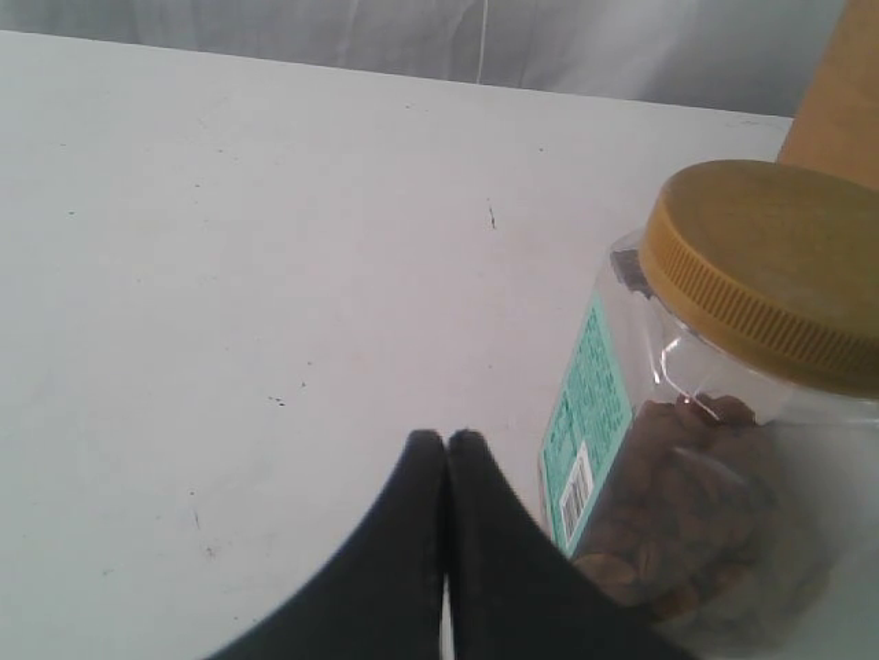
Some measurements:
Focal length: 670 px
- Please find the distance between the lid located at [761, 250] and the gripper's fingertips. Reply in plain English.
- That's about 4.5 in.
- Please find the distance between the jar located at [709, 457] and the gripper's fingertips. Reply in plain English.
- That's about 4.0 in.
